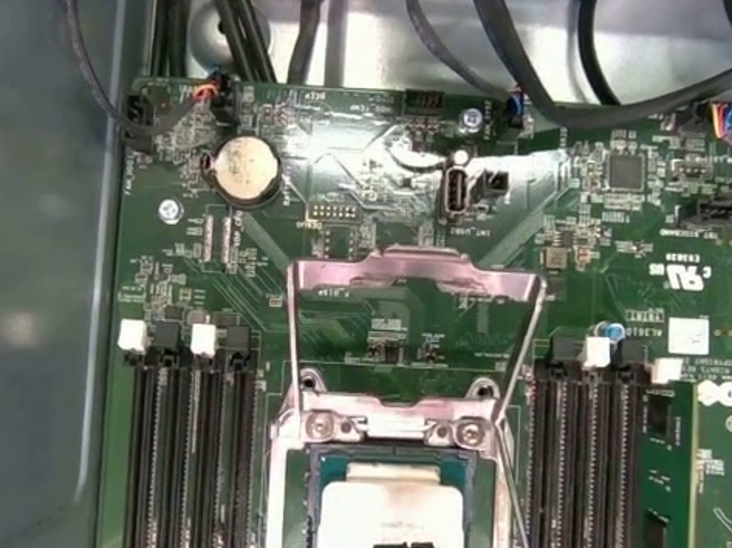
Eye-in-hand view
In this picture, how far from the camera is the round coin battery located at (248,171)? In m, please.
around 0.190 m
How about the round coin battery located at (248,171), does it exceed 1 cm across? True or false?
true
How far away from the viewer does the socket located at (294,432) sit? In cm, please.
around 19.0 cm
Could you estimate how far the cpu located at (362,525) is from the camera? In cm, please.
around 18.3 cm
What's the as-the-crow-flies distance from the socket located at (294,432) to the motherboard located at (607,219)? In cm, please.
around 12.1 cm
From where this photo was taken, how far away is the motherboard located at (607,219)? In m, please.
around 0.199 m
